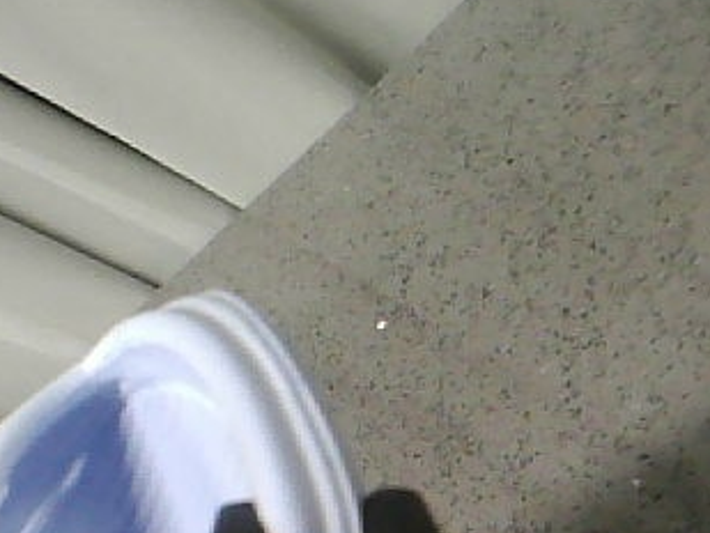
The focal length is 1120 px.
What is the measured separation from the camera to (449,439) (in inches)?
15.48

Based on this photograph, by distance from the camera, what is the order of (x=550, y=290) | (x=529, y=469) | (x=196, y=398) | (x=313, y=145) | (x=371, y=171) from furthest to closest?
(x=313, y=145)
(x=371, y=171)
(x=550, y=290)
(x=529, y=469)
(x=196, y=398)

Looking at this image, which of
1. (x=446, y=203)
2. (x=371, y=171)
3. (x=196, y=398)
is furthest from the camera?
(x=371, y=171)

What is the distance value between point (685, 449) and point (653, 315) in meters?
0.047

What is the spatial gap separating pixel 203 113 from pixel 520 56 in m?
0.163

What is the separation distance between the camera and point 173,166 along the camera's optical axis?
0.568 meters

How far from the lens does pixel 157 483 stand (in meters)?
0.158

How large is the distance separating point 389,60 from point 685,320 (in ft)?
0.867

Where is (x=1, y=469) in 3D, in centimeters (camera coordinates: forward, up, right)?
(16.0, -2.9, -5.1)

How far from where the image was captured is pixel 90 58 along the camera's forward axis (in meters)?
0.516

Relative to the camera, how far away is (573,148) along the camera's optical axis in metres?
0.414

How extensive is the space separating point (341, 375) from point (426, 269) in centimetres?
5.7

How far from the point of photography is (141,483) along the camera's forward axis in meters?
0.160

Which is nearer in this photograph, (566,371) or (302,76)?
(566,371)

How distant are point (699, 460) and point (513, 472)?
0.221 feet

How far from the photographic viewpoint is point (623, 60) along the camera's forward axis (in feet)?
1.362

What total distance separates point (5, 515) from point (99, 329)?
1.628ft

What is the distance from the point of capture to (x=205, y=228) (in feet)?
1.981

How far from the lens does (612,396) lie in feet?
1.135

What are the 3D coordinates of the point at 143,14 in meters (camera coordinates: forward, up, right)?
(0.506, 0.113, -0.095)

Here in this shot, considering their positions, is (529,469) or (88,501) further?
(529,469)

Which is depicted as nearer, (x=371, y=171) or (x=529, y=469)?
(x=529, y=469)

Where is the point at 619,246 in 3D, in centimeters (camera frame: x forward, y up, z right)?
(37.3, 0.6, 8.7)
